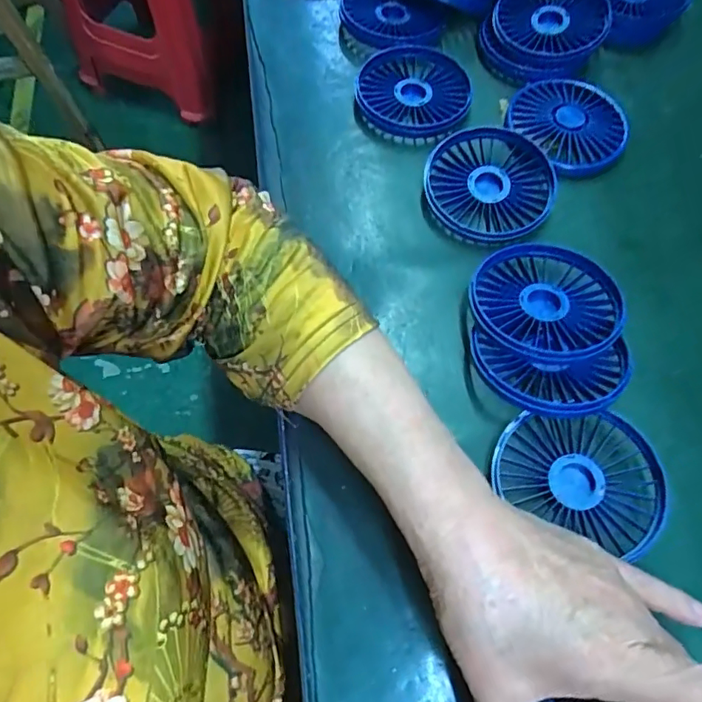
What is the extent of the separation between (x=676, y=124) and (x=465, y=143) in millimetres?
177

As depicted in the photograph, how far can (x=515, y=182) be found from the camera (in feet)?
1.23

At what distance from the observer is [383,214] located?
37.6cm

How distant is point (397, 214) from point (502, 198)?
0.07 m

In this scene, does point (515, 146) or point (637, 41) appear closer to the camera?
point (515, 146)

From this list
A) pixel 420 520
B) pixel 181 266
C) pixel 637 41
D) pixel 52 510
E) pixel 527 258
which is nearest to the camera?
pixel 52 510

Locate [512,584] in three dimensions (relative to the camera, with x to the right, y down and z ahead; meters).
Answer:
(0.064, 0.092, 0.213)

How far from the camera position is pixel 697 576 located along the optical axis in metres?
0.28

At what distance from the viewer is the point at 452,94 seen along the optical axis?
0.41 metres

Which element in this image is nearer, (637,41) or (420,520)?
(420,520)

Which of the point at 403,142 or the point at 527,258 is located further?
the point at 403,142

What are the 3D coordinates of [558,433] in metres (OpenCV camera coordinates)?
(0.117, 0.046, 0.303)

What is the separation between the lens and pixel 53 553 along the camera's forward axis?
0.611 ft

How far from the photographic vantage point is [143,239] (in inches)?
9.27

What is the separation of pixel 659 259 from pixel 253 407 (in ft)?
2.86

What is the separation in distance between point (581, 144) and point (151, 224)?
314mm

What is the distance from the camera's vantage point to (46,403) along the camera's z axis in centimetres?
19.1

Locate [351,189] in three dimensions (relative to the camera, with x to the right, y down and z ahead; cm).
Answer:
(0.0, -11.5, 38.2)

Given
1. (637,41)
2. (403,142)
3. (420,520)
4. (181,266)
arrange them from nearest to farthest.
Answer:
(420,520)
(181,266)
(403,142)
(637,41)

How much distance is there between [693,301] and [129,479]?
34.5cm

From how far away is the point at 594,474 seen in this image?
289mm

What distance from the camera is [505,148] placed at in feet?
1.26

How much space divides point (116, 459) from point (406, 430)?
12.1cm
